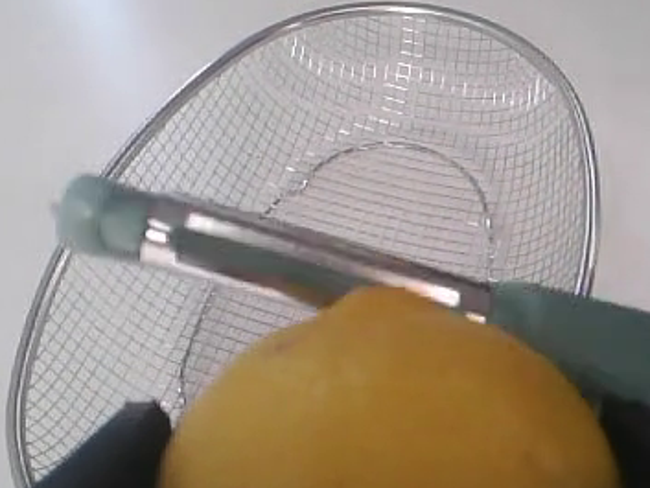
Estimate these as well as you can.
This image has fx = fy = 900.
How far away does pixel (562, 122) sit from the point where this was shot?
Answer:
0.402 m
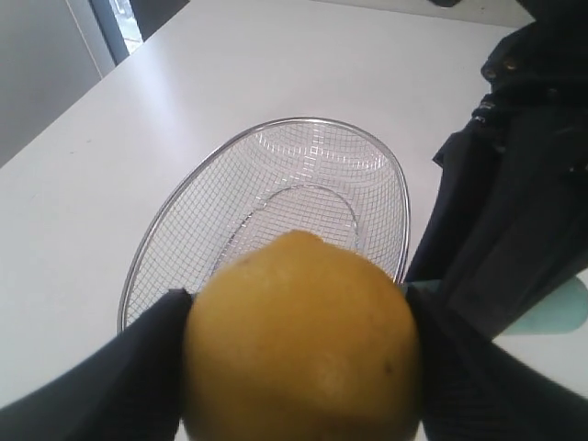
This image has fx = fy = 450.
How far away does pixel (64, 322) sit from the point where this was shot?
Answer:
0.413 m
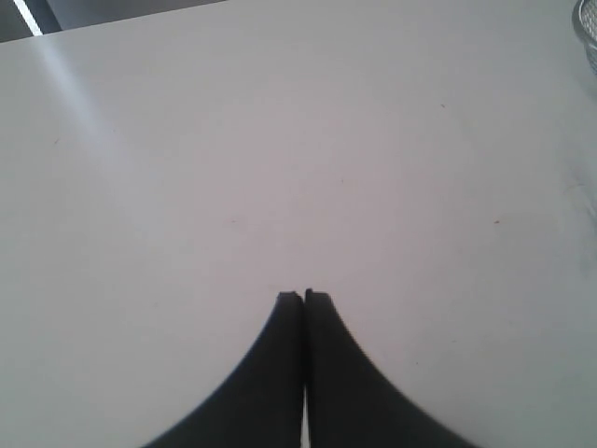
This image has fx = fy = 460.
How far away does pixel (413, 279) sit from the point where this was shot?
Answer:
0.271 m
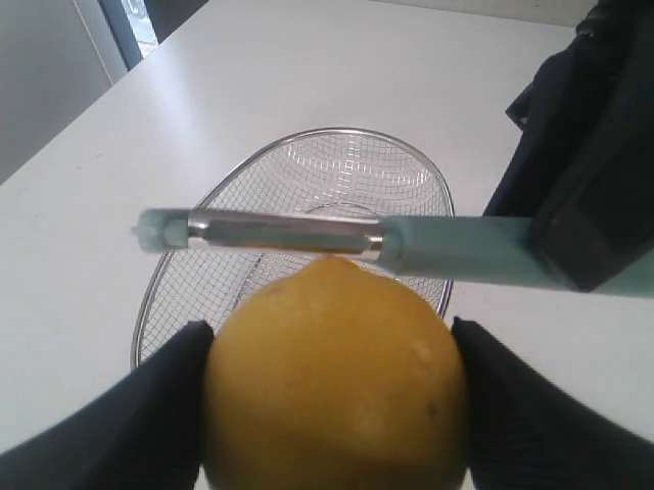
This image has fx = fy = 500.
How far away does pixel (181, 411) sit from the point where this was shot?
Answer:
0.092 m
